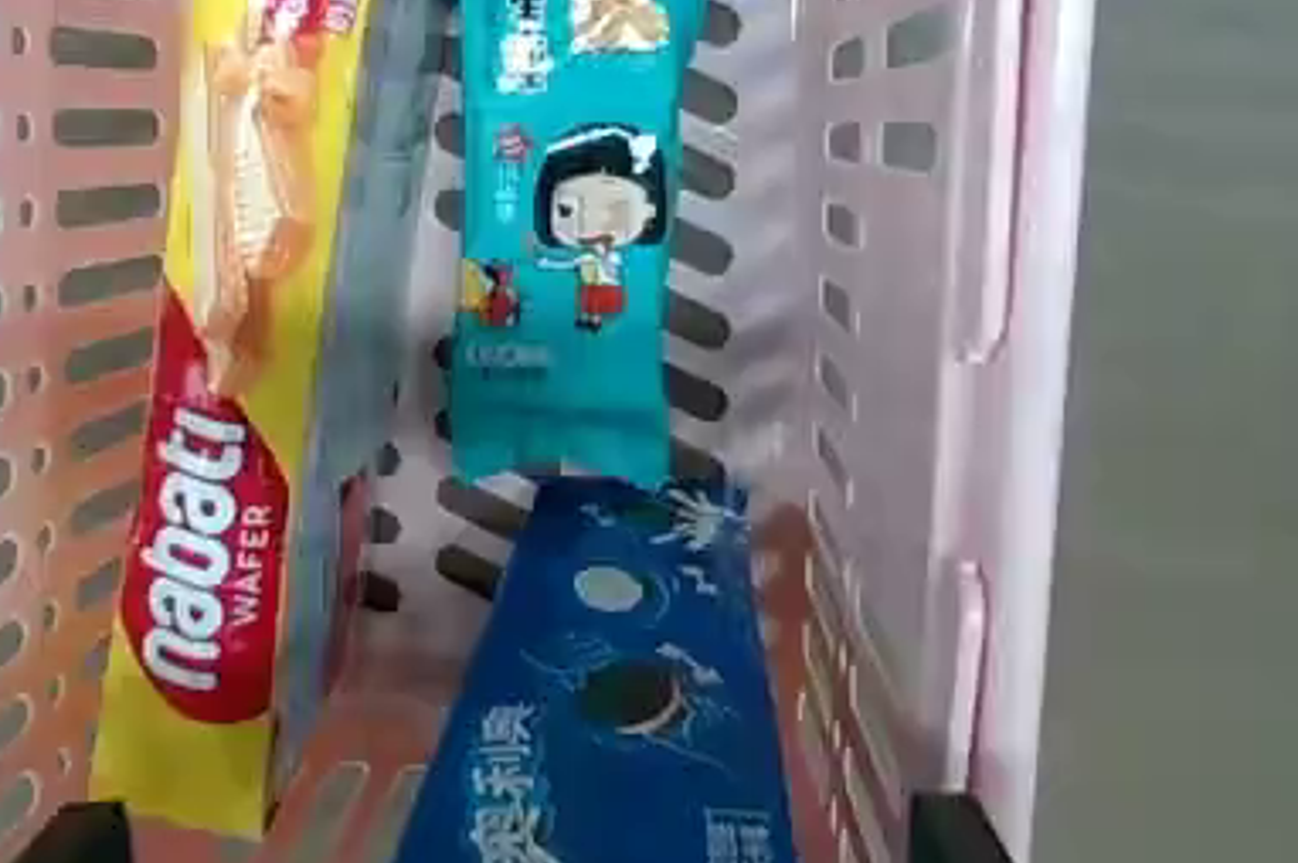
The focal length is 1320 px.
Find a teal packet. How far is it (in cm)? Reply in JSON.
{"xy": [582, 8], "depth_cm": 28.1}
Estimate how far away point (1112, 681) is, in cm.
33.1
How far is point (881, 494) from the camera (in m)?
0.226
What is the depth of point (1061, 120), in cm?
16.4
